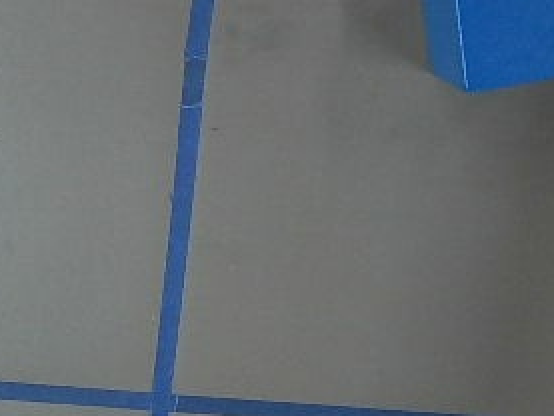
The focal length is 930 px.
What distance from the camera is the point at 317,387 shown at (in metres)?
0.486

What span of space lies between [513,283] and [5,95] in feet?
0.874

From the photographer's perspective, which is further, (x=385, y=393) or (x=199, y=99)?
(x=385, y=393)

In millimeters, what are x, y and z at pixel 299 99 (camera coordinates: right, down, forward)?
(10, -52, 441)

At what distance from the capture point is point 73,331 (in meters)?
0.461

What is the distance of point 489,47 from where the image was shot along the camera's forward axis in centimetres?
39.2

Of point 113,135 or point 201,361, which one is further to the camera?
point 201,361

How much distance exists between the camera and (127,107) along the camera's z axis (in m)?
0.431

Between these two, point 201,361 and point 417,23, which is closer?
point 417,23

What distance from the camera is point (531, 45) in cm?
39.4

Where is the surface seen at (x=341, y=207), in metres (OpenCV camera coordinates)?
(0.031, -0.001, 0.459)

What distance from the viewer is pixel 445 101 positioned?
45.0cm

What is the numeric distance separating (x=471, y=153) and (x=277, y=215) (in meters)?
0.098

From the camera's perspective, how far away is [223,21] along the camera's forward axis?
42.5cm

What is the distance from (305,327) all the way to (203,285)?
56 mm

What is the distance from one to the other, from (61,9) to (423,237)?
20.7 centimetres

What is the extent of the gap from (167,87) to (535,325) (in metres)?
0.223

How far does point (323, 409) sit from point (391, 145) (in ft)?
0.467

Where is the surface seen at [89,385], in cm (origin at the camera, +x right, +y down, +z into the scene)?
(-9.5, 9.0, 47.0)

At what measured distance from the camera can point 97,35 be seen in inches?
16.51

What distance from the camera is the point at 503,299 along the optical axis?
0.485m
